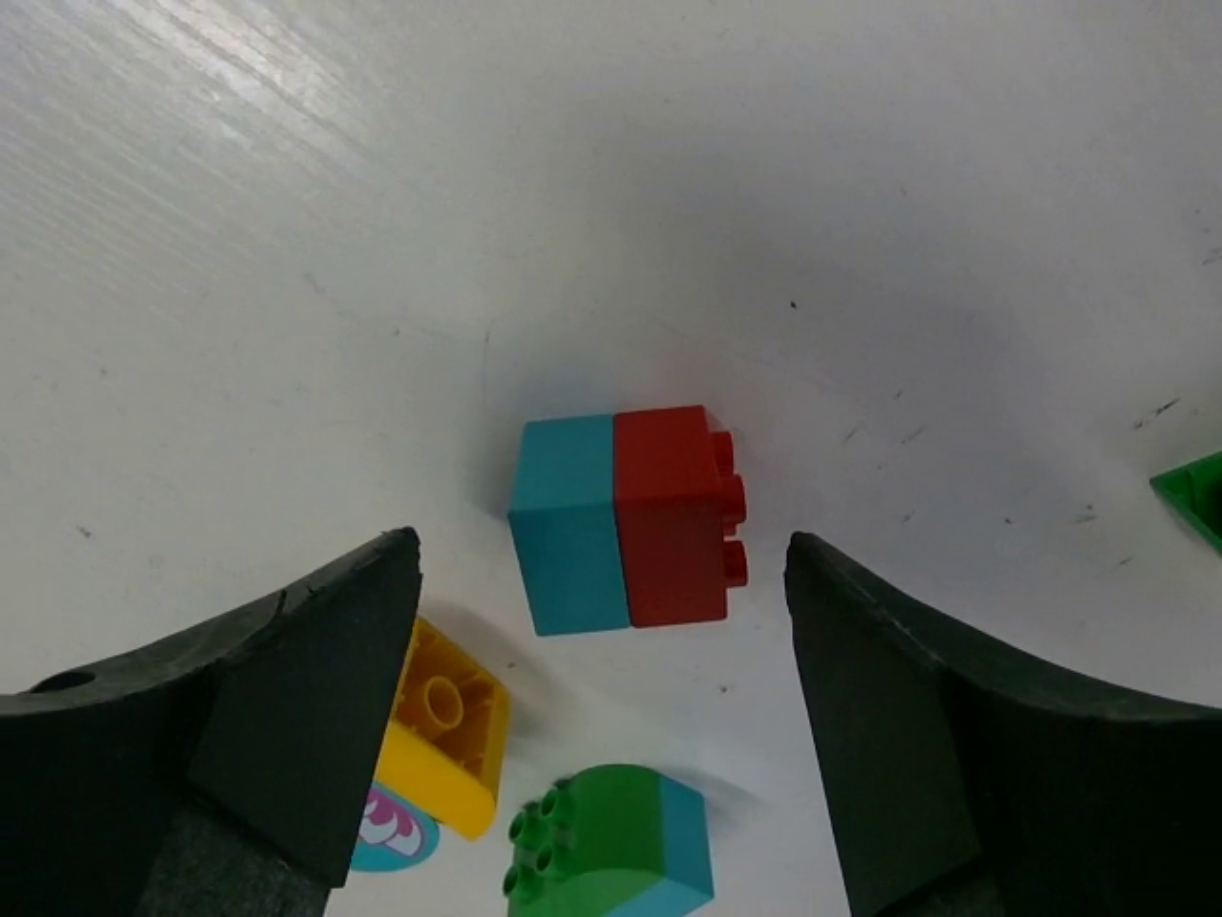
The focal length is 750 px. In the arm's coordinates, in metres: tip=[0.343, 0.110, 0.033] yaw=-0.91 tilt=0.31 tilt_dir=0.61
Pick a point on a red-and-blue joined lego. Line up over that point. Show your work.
Red-and-blue joined lego: pixel (627, 518)
Where the gripper would land: (599, 547)
Offset right in the picture: about 0.005 m
Offset up in the picture: about 0.014 m
Picture right, in the arm's axes = (cos(yaw), sin(yaw)) = (cos(-0.91), sin(-0.91)) = (0.614, -0.790)
Picture up, in the arm's axes = (-sin(yaw), cos(yaw)) = (0.790, 0.614)
Move = offset right * picture right + offset up * picture up = 0.005 * (0.614, -0.790) + 0.014 * (0.790, 0.614) = (0.014, 0.005) m
Goal = tip + move = (0.343, 0.110) + (0.014, 0.005) = (0.357, 0.115) m
Length of the move = sqrt(0.014^2 + 0.005^2) = 0.015 m
Lined up to begin with (within 0.02 m)? 0.015 < 0.02, so yes
